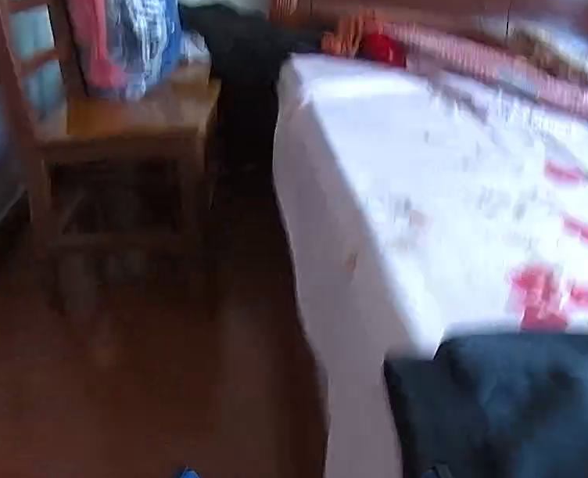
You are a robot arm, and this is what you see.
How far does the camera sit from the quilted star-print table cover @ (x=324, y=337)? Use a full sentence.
I can't find the quilted star-print table cover in this picture.
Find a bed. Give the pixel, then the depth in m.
(x=427, y=210), 0.518 m
